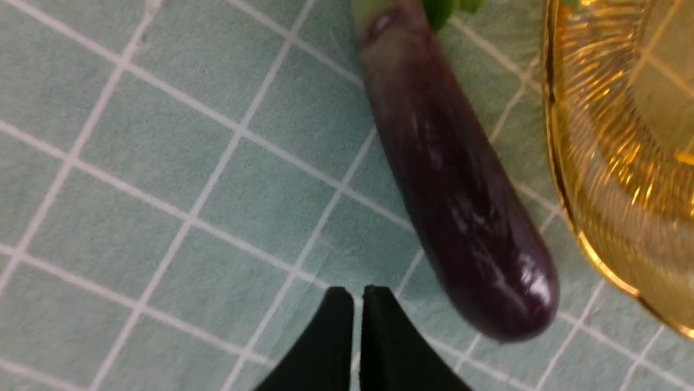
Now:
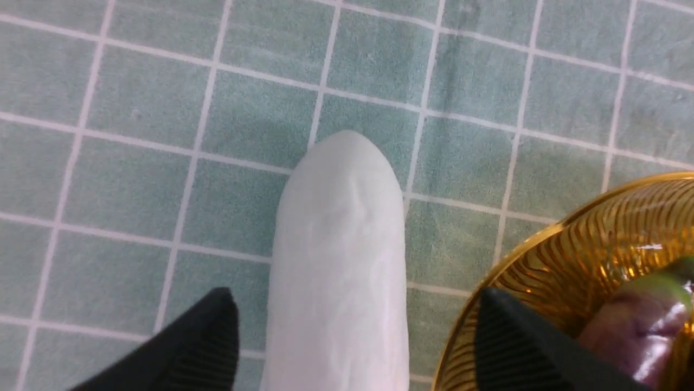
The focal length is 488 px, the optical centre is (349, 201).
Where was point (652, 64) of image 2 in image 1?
out of view
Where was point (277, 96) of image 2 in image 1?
out of view
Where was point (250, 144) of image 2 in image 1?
out of view
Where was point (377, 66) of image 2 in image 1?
out of view
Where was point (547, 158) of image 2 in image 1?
out of view
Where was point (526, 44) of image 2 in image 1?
out of view
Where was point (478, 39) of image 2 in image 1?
out of view
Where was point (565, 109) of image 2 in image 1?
out of view
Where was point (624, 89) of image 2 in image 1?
out of view
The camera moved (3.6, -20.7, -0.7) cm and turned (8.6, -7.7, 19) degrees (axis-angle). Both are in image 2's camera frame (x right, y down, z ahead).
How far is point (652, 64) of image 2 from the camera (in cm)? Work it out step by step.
Match in image 1: out of view, so can't triangulate
Depth by eye ≈ 24.0 cm
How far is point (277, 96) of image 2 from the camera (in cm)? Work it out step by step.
Match in image 1: out of view, so can't triangulate
Depth by eye ≈ 21.6 cm
